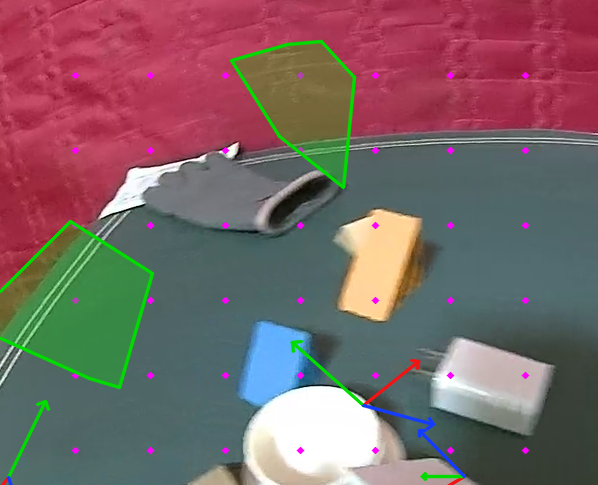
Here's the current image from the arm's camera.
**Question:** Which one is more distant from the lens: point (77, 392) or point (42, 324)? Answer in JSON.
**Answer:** {"value": "point (42, 324)"}

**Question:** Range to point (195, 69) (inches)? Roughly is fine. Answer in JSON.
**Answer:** {"value_in": 21}

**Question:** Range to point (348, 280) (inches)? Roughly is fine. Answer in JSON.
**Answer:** {"value_in": 10}

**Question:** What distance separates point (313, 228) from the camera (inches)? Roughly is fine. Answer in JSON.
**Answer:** {"value_in": 14}

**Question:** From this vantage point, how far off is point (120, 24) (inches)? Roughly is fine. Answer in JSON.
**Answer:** {"value_in": 20}

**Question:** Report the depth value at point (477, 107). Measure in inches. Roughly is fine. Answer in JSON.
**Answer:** {"value_in": 20}

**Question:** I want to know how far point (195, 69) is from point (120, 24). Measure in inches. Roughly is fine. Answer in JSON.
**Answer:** {"value_in": 5}

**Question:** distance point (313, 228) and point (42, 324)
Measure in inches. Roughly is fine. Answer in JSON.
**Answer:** {"value_in": 9}

